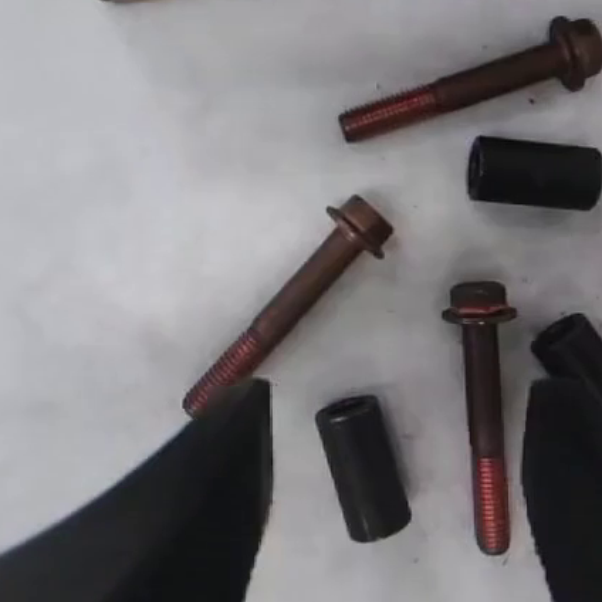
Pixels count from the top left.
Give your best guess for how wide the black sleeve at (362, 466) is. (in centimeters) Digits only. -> 1.8
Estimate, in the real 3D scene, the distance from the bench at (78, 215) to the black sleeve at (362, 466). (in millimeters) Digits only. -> 102
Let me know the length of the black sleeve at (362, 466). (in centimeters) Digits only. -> 3.7
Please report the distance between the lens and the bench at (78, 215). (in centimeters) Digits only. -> 19.1
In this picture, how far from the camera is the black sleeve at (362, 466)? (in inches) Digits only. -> 7.2
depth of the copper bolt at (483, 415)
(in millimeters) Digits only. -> 191
